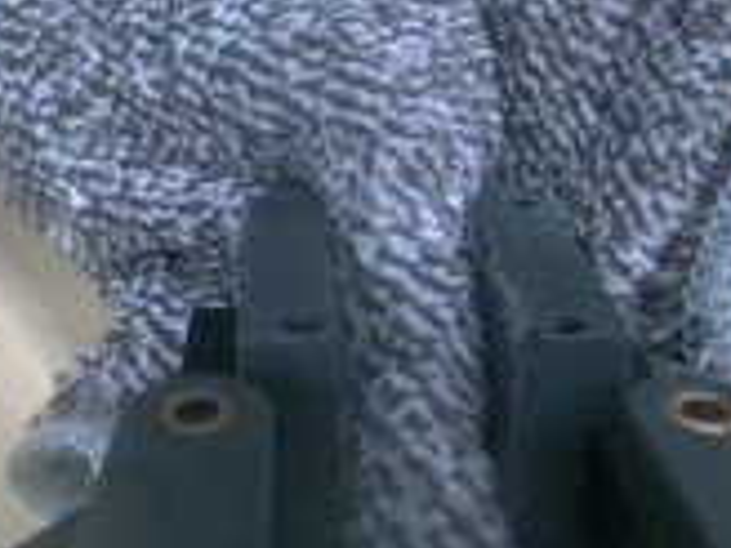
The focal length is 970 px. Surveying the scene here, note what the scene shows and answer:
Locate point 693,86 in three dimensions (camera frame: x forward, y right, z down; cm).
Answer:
(10.6, 3.5, -2.0)

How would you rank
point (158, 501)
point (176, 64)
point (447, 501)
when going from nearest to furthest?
point (158, 501)
point (447, 501)
point (176, 64)

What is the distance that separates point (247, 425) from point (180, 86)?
0.150 ft

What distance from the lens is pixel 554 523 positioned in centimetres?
8.1

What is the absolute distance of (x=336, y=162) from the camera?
9.3 cm

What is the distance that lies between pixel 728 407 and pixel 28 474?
64 mm

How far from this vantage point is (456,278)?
8.9 centimetres

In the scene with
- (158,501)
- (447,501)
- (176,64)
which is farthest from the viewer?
(176,64)

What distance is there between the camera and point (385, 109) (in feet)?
0.309

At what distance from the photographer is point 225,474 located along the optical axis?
6.5cm

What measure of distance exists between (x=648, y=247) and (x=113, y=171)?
5.7cm

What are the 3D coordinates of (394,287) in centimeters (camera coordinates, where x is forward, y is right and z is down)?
(8.7, 0.2, 0.1)

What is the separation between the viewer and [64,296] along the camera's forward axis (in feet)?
0.471

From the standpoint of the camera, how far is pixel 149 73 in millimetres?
103

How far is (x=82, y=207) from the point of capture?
0.101m

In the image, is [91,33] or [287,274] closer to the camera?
[287,274]

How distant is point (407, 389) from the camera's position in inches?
3.33

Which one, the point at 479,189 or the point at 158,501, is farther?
the point at 479,189

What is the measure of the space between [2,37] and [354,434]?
0.207ft

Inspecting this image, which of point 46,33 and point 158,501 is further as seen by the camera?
point 46,33

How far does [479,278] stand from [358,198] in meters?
0.013

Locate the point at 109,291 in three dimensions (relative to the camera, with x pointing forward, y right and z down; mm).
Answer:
(103, -28, 2)
